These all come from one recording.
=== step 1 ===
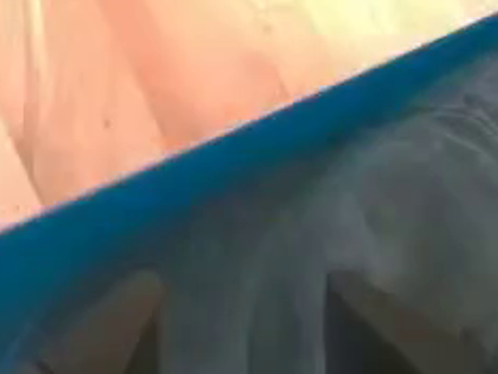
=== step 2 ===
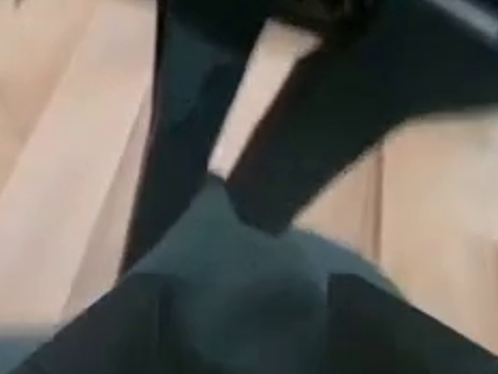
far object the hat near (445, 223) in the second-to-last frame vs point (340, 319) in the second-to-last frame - The hat near (445, 223) in the second-to-last frame
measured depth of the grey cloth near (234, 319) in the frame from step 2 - 118 mm
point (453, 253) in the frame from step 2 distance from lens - 373 mm
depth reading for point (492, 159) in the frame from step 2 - 430 mm
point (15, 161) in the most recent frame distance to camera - 325 mm
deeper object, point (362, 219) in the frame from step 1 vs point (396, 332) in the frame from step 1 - Point (362, 219) in the frame from step 1
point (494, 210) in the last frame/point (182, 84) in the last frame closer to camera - Point (182, 84) in the last frame
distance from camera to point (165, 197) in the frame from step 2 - 126 mm
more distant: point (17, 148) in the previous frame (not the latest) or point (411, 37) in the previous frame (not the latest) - Point (411, 37) in the previous frame (not the latest)
